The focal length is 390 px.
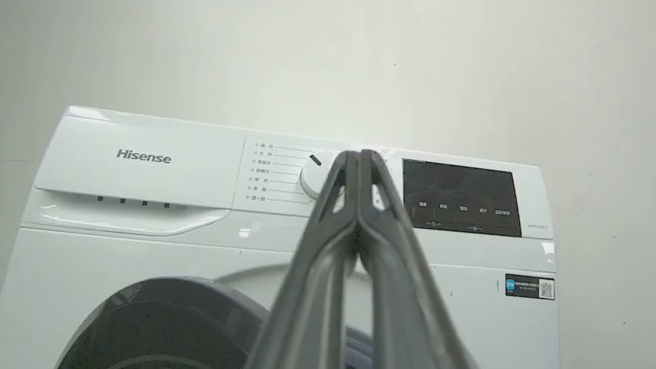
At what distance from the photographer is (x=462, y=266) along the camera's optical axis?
1.439 ft

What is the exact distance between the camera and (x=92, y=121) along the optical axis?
1.484 feet

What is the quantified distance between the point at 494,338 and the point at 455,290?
0.226ft

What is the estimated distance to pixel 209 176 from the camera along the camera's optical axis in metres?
0.45

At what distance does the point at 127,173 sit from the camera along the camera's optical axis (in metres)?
0.44

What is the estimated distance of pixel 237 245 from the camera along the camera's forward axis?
0.43 metres

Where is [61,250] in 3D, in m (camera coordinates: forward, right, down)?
(0.408, -0.262, 0.064)

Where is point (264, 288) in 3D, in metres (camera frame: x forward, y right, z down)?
(0.433, -0.067, 0.110)

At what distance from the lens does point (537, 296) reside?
0.44m

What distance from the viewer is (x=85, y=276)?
16.04 inches

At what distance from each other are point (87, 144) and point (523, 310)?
1.722ft

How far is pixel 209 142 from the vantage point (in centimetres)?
46.3
